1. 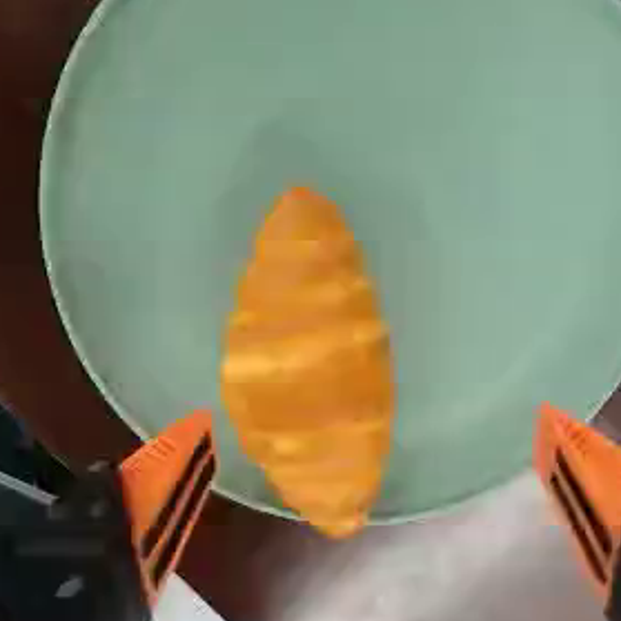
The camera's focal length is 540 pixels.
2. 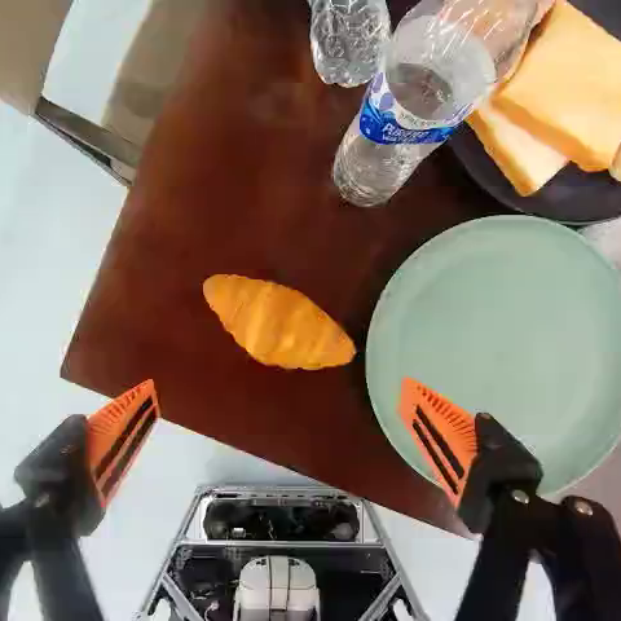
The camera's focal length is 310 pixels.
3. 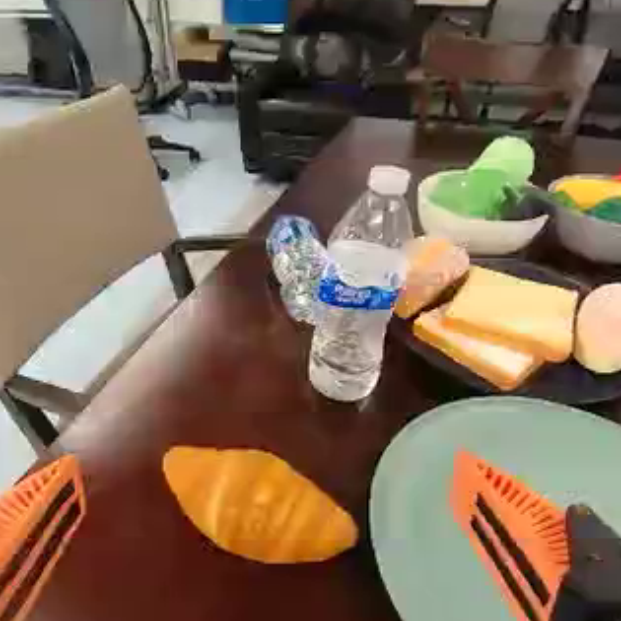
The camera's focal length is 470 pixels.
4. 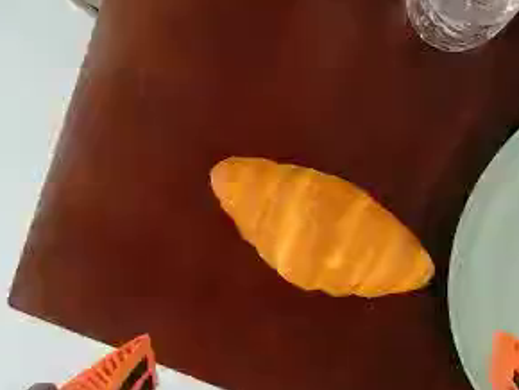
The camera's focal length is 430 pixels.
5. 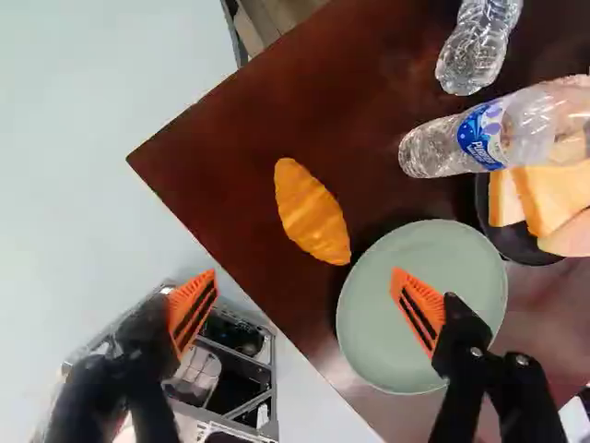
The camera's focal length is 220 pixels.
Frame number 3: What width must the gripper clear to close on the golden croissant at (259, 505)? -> About 0.07 m.
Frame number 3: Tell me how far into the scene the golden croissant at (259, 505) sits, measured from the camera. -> Depth: 0.30 m.
